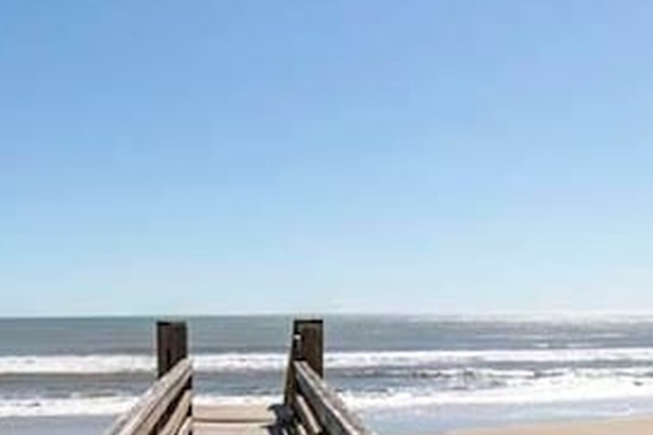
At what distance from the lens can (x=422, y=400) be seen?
2297 centimetres

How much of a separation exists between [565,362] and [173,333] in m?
30.0

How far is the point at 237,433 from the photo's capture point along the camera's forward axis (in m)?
8.19

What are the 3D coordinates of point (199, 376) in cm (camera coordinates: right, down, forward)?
(-436, 548, 2791)

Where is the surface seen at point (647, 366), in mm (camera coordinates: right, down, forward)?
(12289, 5945, 33718)

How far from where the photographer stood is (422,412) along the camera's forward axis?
2069cm

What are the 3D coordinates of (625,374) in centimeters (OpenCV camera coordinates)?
(1052, 570, 3082)

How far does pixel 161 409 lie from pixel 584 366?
3053cm

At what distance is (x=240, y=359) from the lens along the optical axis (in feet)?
115

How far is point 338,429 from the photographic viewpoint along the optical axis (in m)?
4.51

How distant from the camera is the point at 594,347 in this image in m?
44.2

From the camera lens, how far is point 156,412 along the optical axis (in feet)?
16.1

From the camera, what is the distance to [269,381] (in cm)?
2647

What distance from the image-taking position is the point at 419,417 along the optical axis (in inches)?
779
